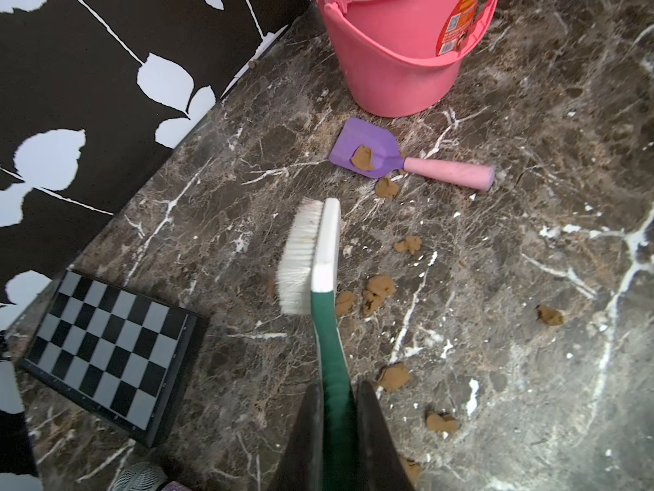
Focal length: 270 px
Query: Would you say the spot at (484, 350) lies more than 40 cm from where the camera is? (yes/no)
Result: no
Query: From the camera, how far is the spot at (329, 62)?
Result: around 45.8 cm
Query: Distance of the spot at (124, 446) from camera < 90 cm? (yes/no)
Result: yes
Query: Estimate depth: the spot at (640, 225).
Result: around 26.5 cm
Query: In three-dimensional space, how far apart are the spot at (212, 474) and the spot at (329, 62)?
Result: around 56.3 cm
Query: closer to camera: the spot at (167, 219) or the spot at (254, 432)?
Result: the spot at (254, 432)
